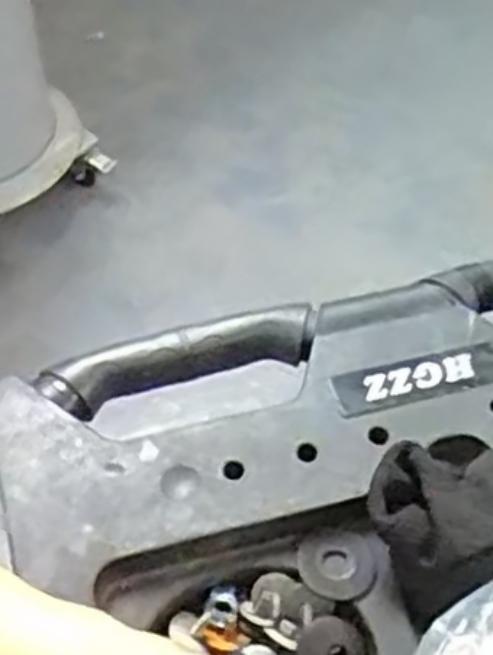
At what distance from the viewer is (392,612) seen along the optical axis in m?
0.469

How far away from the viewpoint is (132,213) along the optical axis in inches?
79.02

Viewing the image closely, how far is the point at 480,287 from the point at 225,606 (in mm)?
256

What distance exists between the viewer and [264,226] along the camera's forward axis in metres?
2.066

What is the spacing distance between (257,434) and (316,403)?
0.132ft

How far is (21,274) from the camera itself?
6.120 ft

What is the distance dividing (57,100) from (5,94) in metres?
0.246

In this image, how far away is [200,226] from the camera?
2012 millimetres

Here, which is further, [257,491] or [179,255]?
[179,255]

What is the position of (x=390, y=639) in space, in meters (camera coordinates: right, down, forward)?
(0.071, 0.153, 0.463)

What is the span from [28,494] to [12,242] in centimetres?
149.0

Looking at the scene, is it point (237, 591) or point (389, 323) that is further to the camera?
point (389, 323)

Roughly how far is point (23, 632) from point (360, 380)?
249mm

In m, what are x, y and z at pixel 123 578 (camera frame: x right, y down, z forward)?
(-0.060, 0.124, 0.457)

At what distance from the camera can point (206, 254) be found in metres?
1.997

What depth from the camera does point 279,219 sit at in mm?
2054

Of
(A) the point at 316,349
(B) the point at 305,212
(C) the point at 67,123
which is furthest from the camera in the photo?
(B) the point at 305,212

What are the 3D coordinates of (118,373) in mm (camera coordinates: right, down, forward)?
(-74, 26, 539)

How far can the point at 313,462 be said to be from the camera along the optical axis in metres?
0.490

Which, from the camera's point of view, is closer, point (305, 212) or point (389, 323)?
point (389, 323)

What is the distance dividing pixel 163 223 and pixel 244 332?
4.859 ft

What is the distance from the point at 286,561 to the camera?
481 mm

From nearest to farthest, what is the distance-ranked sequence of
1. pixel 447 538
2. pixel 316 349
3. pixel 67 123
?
pixel 447 538, pixel 316 349, pixel 67 123
